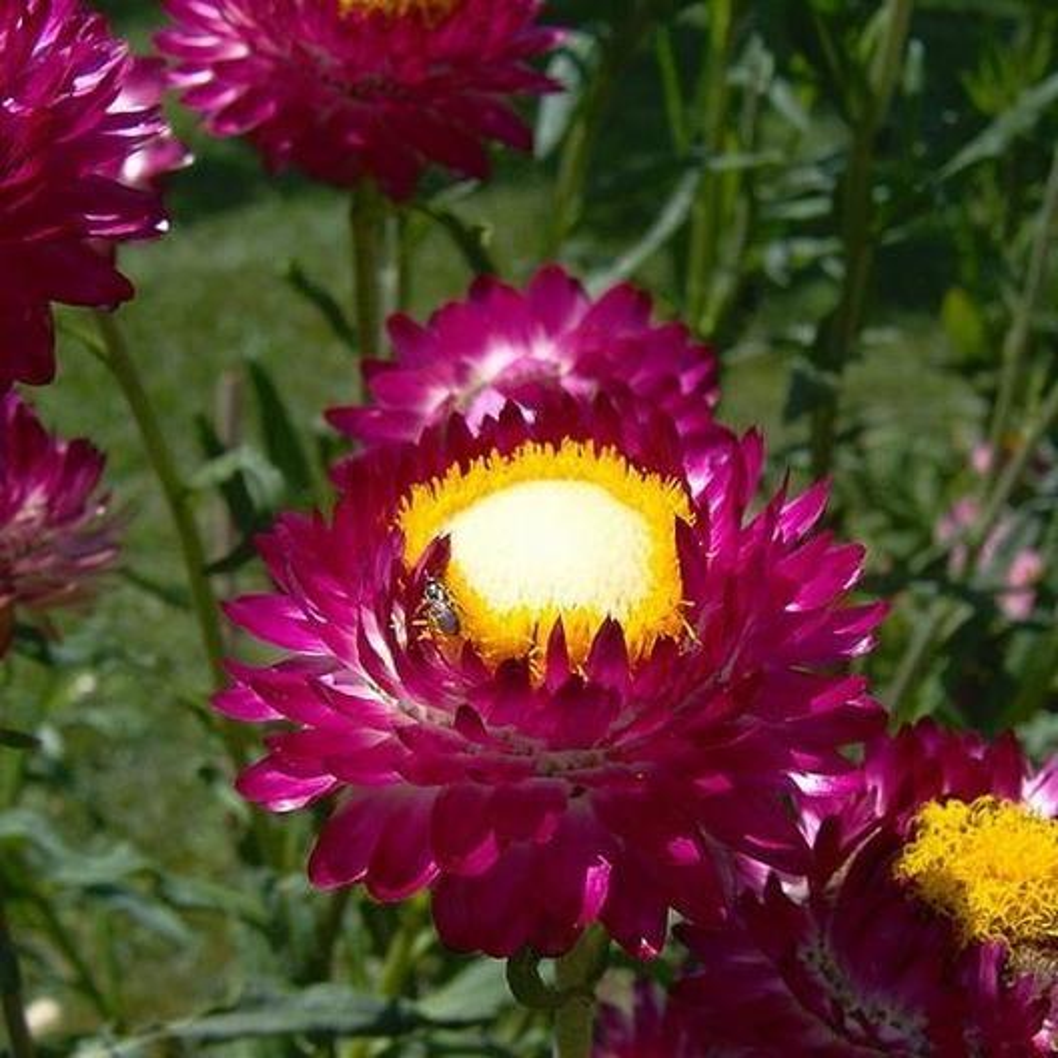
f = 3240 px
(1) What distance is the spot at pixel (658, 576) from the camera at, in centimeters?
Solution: 25.6
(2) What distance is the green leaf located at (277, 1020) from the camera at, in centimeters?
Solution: 33.7
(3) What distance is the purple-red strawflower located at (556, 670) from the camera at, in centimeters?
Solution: 24.2
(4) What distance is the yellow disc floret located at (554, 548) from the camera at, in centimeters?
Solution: 25.6
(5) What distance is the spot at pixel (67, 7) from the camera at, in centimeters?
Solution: 27.8
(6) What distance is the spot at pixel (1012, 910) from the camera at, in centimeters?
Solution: 26.4
